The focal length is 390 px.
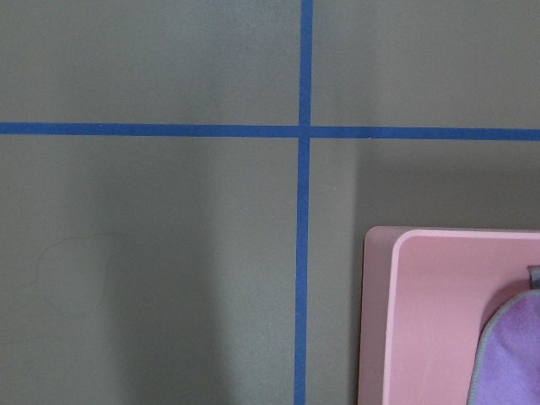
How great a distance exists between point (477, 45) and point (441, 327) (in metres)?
0.242

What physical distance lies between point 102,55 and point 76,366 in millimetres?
268

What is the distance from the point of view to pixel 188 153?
13.01 inches

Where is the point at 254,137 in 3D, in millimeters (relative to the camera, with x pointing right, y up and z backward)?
(-14, 54, -331)

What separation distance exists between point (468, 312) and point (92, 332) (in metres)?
0.326

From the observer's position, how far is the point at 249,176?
1.090 ft

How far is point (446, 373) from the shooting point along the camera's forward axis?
1.113 ft

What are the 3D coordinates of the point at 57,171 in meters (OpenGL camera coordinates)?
(-0.180, 0.025, -0.330)

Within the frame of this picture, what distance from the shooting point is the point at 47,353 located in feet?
1.108

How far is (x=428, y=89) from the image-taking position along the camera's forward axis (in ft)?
1.083

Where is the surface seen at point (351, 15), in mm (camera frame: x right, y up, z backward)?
(67, 155, -326)

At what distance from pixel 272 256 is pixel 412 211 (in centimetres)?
12.7

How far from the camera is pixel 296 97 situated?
12.96 inches

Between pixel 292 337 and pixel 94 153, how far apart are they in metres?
0.231

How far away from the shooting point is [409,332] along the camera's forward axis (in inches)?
13.27

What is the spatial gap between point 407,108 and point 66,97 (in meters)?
0.288

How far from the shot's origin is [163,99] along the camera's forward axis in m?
0.328

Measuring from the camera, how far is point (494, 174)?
335 millimetres
